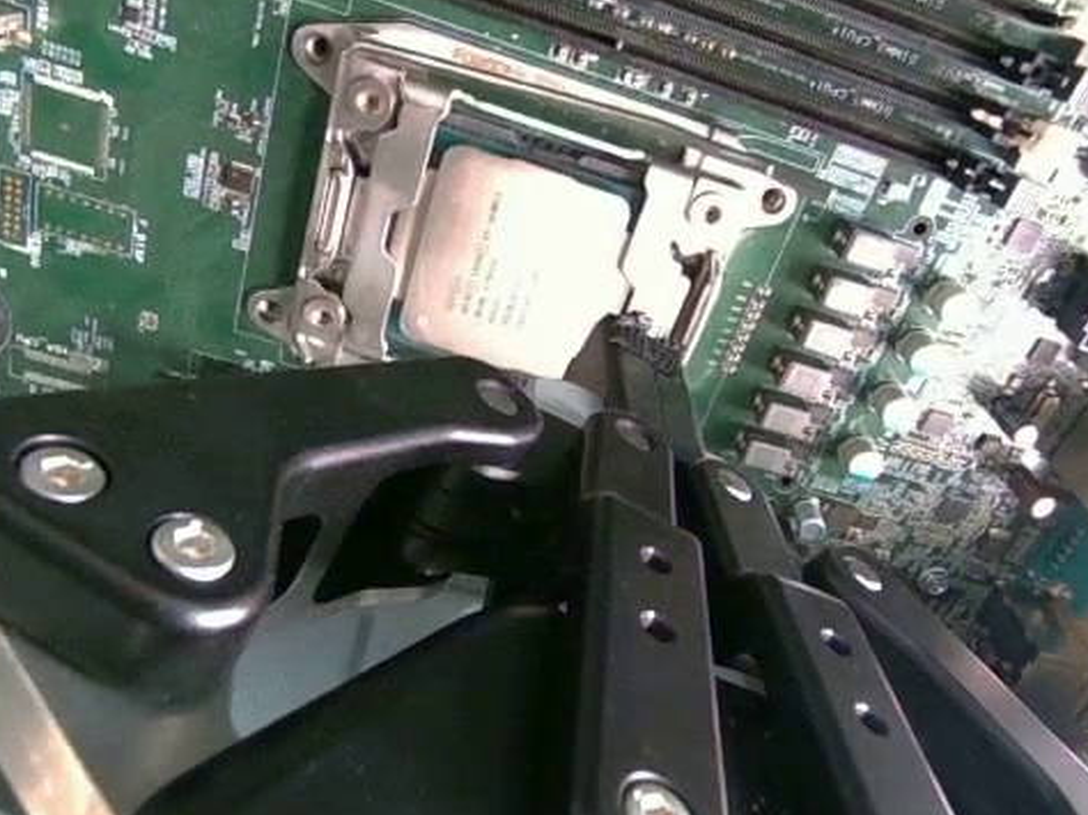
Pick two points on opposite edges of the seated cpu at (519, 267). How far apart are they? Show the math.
Physical size: about 4.3 cm
Edges: (419, 237), (623, 299)
Apparent size = sqrt((623 - 419)^2 + (299 - 237)^2) = 213 px
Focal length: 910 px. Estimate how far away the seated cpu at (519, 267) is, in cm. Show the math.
Depth = focal length * physical size / apparent size = 910 * 4.3 / 213 = 18.4 cm
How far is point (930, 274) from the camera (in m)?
0.194
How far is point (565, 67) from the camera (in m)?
0.172
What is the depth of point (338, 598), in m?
0.101
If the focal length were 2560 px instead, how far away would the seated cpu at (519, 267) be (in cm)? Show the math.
Depth = focal length * physical size / apparent size = 2560 * 4.3 / 213 = 51.7 cm
